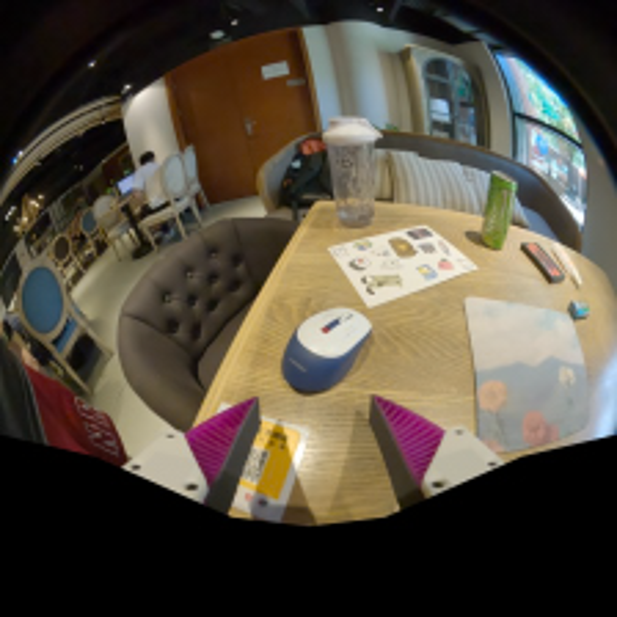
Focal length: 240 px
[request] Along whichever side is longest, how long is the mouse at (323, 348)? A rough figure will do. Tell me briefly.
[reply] In the real world, the longest dimension of the mouse at (323, 348) is about 4 in.
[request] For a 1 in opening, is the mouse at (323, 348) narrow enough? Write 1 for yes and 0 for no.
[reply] 0
